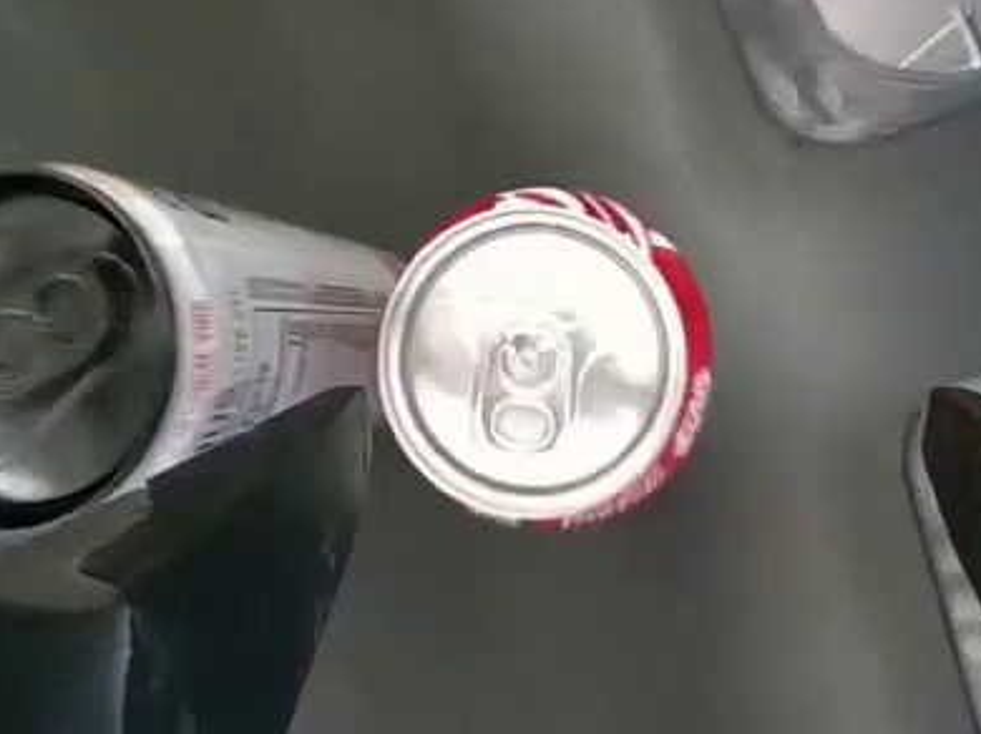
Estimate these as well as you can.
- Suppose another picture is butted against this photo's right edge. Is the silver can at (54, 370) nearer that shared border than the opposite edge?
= no
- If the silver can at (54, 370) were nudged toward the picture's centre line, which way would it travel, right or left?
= right
